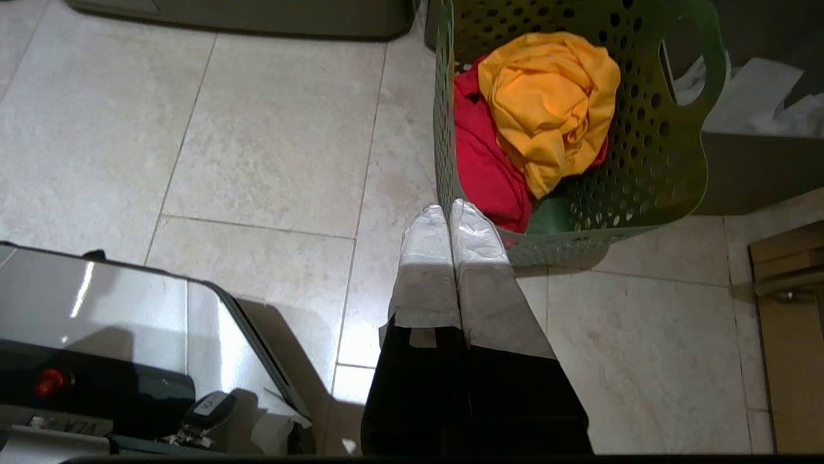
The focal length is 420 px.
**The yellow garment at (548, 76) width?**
176 mm

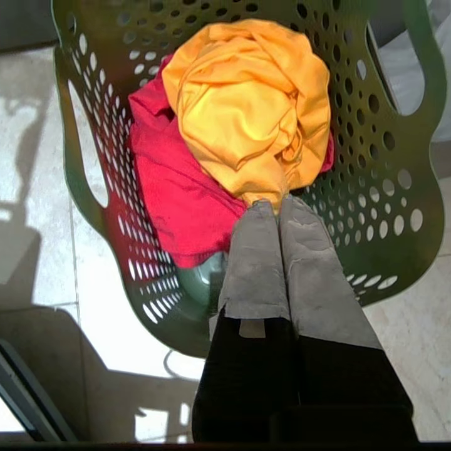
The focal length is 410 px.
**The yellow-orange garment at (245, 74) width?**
166 mm

